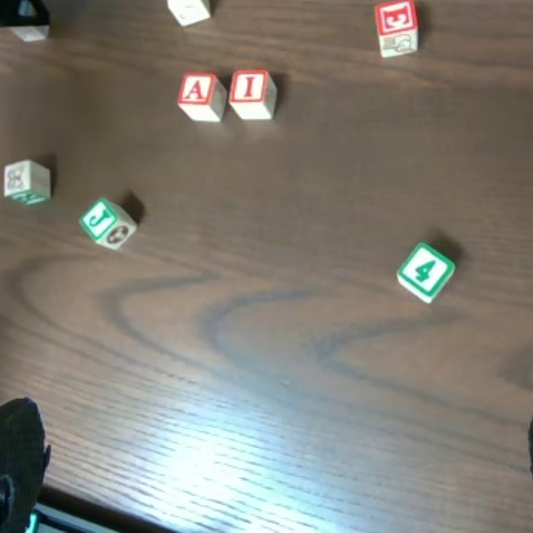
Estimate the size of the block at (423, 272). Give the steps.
True size ~ 3.3 cm
Opposite edges: (410, 291), (439, 253)
Size in pixels = sqrt((439 - 410)**2 + (291 - 253)**2) = 48 px
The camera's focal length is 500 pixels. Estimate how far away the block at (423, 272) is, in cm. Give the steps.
Distance = focal length * true size / size in pixels = 500 * 3.3 / 48 = 34.4 cm
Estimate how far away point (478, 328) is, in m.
0.36
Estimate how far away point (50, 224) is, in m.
0.48
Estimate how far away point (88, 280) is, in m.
0.45
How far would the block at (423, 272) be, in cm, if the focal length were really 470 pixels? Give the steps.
Distance = focal length * true size / size in pixels = 470 * 3.3 / 48 = 32.3 cm
